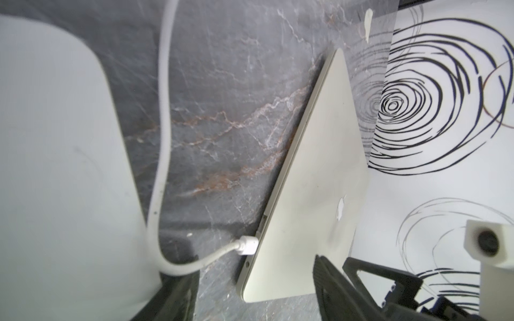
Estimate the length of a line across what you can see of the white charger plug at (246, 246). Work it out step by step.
Real size ≈ 1.2 cm
Edge pixels: (246, 255), (248, 236)
Apparent size = √((248 − 246)² + (255 − 236)²) = 19 px
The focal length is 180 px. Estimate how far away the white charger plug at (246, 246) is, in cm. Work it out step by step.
Distance from the camera = focal length × real size ÷ apparent size = 180 × 1.2 ÷ 19 = 11.4 cm
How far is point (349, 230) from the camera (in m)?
0.317
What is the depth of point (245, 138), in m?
0.113
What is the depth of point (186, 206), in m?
0.090
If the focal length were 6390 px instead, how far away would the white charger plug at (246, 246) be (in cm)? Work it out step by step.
Distance from the camera = focal length × real size ÷ apparent size = 6390 × 1.2 ÷ 19 = 403.6 cm
